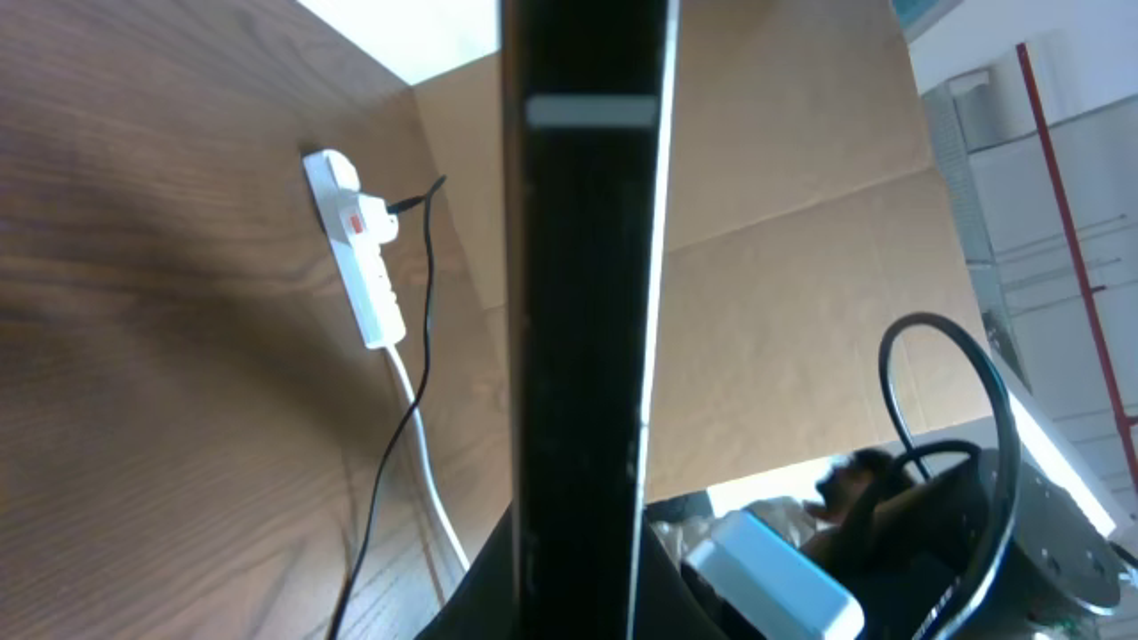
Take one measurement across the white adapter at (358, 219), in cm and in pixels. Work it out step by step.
Physical size ~ 20.2 cm
Edge pixels: (335, 151), (400, 338)
Size in the image = sqrt((400 - 335)**2 + (338 - 151)**2) = 198 px
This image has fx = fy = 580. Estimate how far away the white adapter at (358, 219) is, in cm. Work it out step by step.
Depth = focal length * physical size / size in the image = 580 * 20.2 / 198 = 59.2 cm
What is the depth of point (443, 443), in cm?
70.6
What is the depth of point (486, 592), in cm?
6.4
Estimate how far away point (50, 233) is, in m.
0.303
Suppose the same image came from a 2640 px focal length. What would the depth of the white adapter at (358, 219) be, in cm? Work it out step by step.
Depth = focal length * physical size / size in the image = 2640 * 20.2 / 198 = 269.3 cm
